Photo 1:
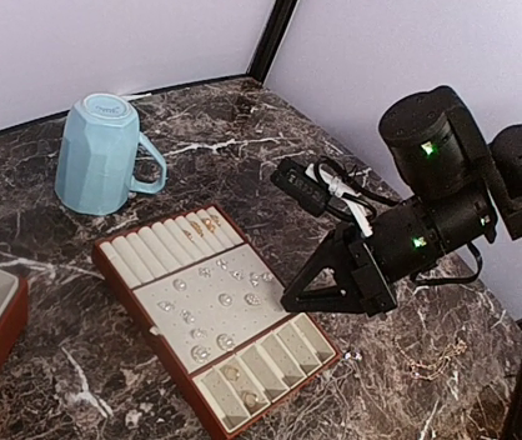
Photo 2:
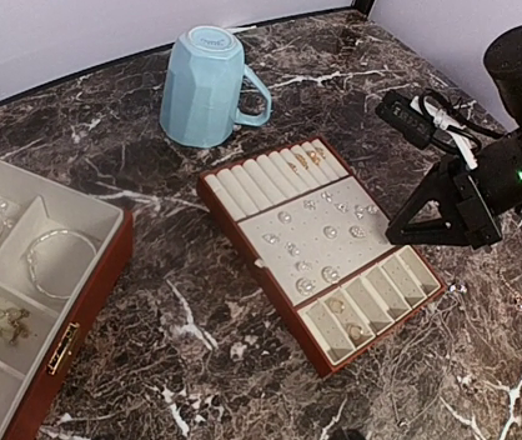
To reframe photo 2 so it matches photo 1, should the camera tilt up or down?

Up

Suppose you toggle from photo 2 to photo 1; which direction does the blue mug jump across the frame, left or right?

Left

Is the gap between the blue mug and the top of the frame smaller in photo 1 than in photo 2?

No

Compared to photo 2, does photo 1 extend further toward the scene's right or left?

Right

